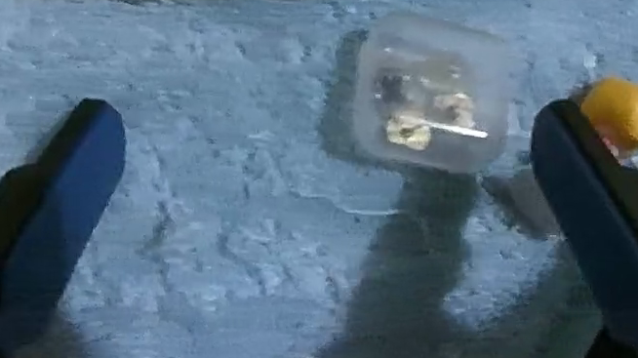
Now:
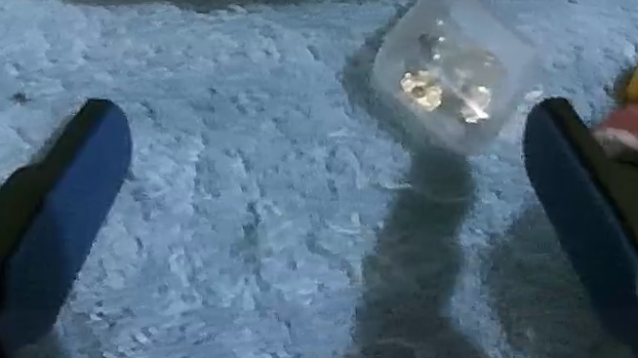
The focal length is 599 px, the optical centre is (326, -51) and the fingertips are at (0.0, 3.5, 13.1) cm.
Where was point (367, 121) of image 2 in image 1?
[291, 124]
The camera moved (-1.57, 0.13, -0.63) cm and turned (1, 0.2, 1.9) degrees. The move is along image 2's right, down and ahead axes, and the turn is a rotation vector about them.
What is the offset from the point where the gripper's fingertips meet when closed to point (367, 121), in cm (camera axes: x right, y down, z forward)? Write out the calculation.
Same point in image 1: (291, 124)
Lens distortion: small
Corrected for the turn = (291, 124) rotated by (-1, -0.2, -1.9) degrees = (295, 137)
Disparity in x = 295 - 367 = -72 px
Pixels from centre = 295 - 326 = -31 px
Depth = (focal length × move right - pixels from centre × move ahead) / disparity = (599 × (-1.57) - (-31) × (-0.63)) / (-72) = (-940.43 - 19.53) / (-72) = -959.96 / (-72) = 13.3 cm
Right of the camera = (x - centre x) × depth / focal length = (367 - 326) × 13.3 / 599 = 0.9 cm
Down from the camera = (y - centre y) × depth / focal length = (121 - (-51)) × 13.3 / 599 = 3.8 cm
From the fingertips = (right, down, depth) - fingertips = (0.9, 3.8, 13.3) - (0.0, 3.5, 13.1) = (0.9, 0.3, 0.2) cm
Between the fingers? yes
